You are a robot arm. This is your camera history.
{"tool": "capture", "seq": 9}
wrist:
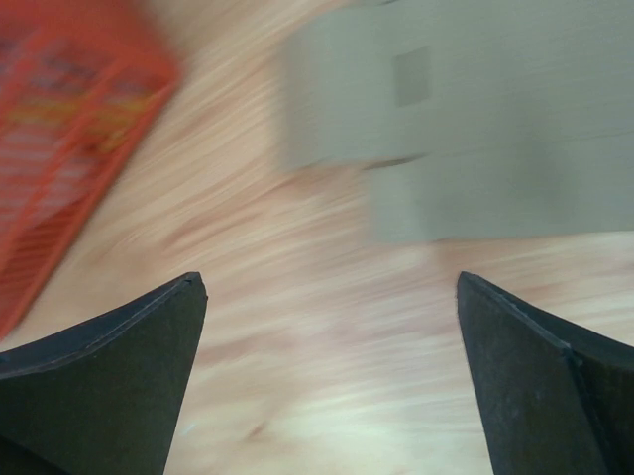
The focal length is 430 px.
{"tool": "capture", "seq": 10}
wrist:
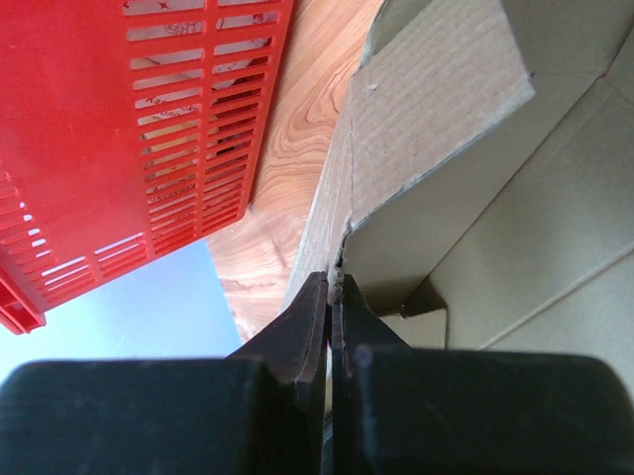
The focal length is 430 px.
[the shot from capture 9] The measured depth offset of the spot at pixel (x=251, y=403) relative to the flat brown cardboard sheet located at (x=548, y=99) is 10.1cm.
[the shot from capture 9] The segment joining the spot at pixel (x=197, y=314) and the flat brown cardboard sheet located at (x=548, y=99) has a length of 19.7cm.
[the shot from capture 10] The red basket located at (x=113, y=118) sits 25.6cm from the camera.
